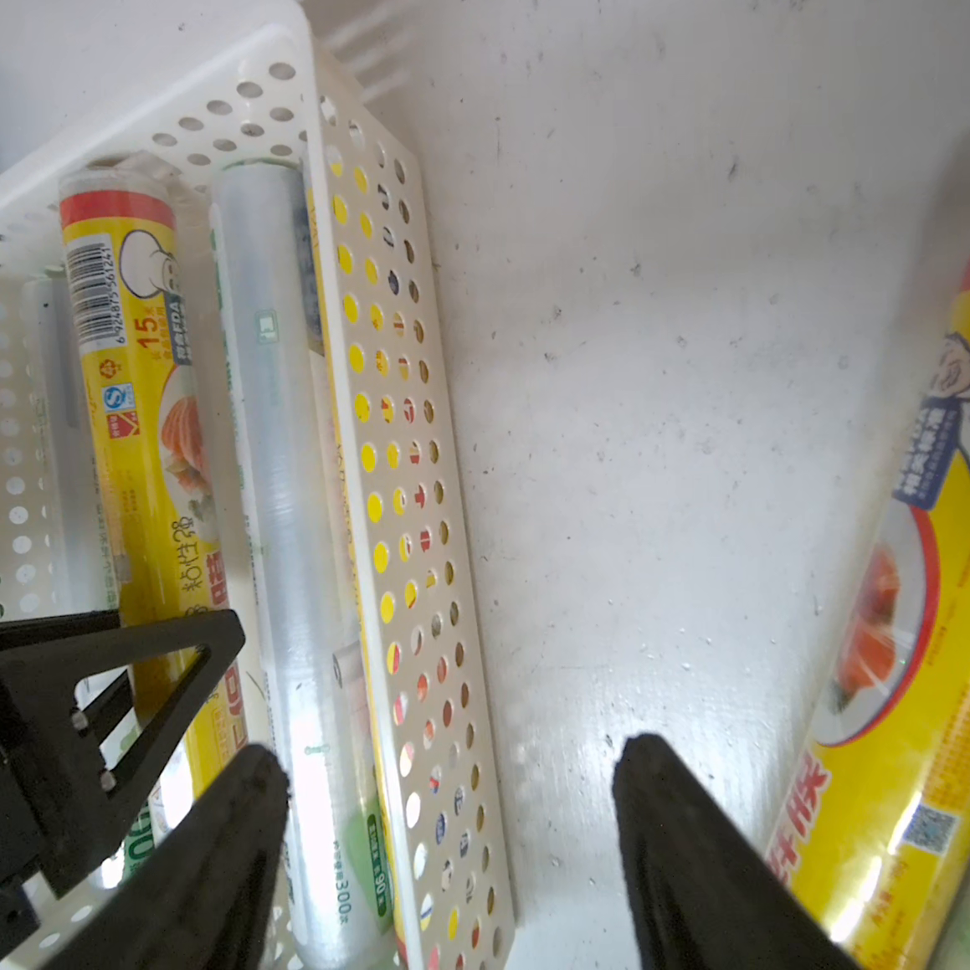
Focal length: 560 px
Relative to the gripper, where exactly is the green-and-white plastic wrap roll seen at [340, 880]: left/right, above/below, ahead/behind (inches)? Round it. Say it as you would aloud. left: one inch / down: six inches / forward: three inches
Relative to the gripper, where exactly is the white perforated basket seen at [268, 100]: left/right, above/below, ahead/behind (inches)? Round it. Say it as you would aloud. left: two inches / up: four inches / forward: seven inches
